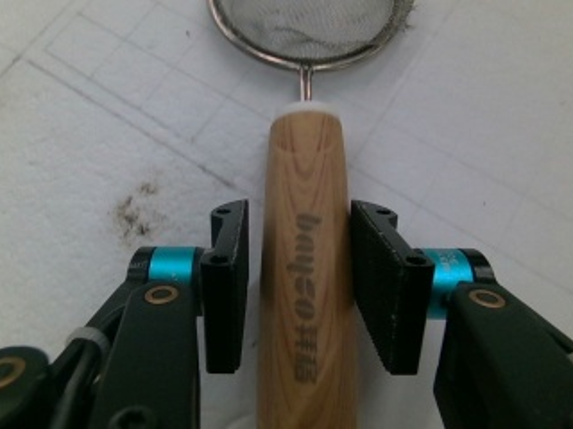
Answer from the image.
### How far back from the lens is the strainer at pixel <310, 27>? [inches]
around 5.6 in

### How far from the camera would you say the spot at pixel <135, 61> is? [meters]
around 0.139 m

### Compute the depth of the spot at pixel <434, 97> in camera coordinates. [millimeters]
around 132 mm

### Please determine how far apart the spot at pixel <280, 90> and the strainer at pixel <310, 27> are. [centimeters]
around 2.8 cm

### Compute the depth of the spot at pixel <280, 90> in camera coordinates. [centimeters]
around 13.4 cm

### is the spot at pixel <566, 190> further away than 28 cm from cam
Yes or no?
no

